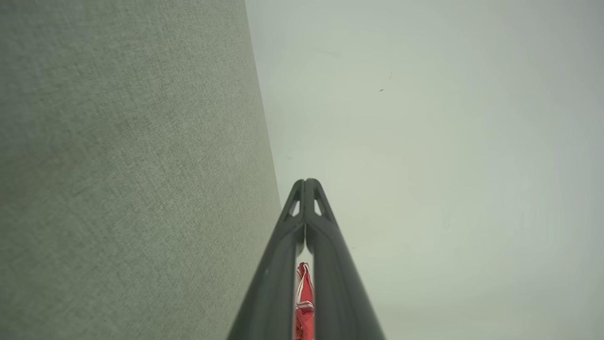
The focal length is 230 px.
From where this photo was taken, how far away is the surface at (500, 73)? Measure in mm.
420 millimetres
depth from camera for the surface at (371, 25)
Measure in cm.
42.2 centimetres
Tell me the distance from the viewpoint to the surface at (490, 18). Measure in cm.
38.8 centimetres
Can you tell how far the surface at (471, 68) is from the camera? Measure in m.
0.426 metres
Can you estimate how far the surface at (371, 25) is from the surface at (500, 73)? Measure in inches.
10.3 inches
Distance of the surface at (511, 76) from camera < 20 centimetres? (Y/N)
N
